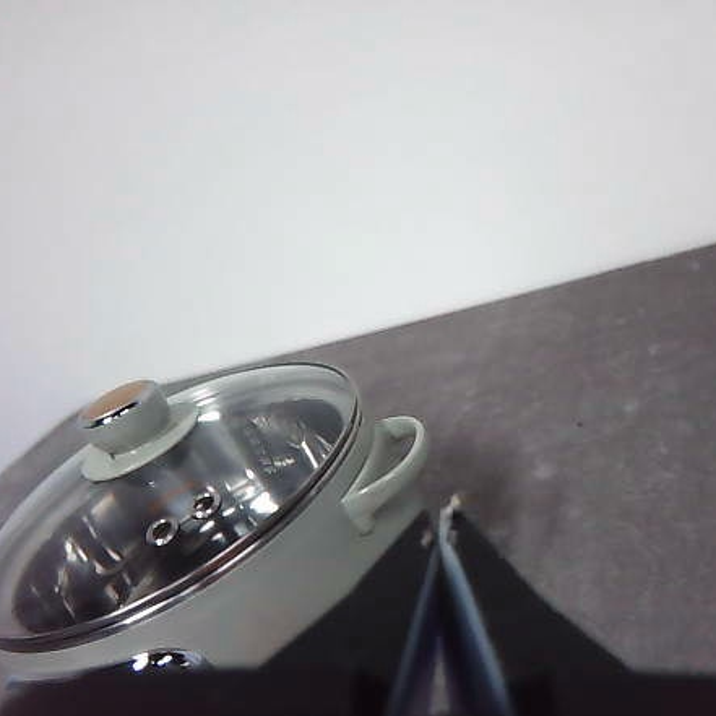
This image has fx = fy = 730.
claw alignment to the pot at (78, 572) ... Left 0.23 meters; down 0.21 meters
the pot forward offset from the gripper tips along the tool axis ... 0.29 meters
